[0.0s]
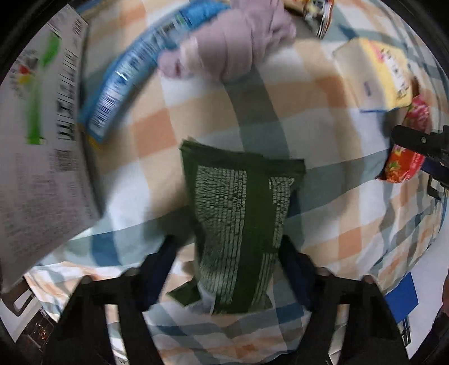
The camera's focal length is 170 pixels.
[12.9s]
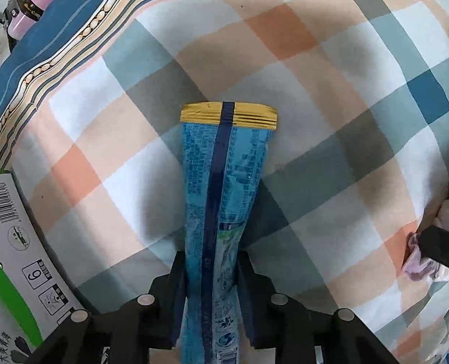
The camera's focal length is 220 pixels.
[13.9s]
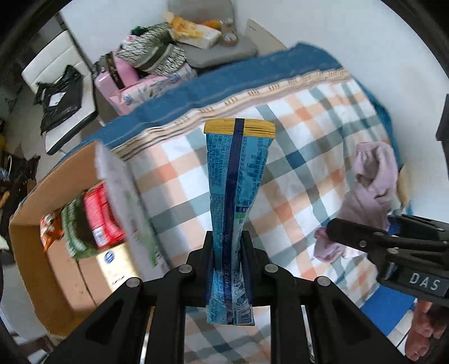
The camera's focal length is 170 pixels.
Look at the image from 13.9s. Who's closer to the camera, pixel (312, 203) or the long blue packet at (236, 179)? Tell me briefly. Should be the long blue packet at (236, 179).
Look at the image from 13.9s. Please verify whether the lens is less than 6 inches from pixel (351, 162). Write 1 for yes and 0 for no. 0
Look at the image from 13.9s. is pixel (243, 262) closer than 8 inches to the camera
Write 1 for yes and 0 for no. 1
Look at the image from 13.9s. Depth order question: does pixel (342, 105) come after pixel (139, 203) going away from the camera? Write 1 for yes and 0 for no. 1
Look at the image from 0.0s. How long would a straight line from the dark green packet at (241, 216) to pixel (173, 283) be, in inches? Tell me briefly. Around 4.0 inches.
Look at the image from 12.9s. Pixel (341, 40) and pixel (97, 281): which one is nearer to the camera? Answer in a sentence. That would be pixel (341, 40).
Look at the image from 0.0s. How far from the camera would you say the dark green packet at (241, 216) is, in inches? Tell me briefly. About 4.0 inches.
